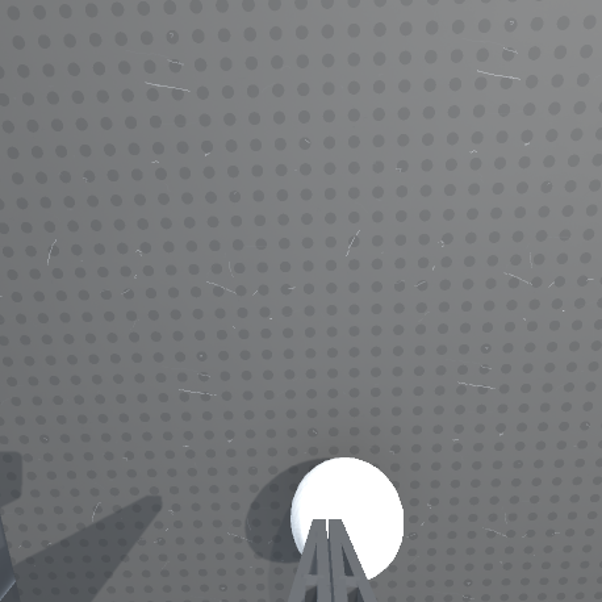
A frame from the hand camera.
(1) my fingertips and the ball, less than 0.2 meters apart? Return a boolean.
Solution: true
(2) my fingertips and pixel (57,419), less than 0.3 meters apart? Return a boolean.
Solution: true
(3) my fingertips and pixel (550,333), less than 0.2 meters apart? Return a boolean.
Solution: true
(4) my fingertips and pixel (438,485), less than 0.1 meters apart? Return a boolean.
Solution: false
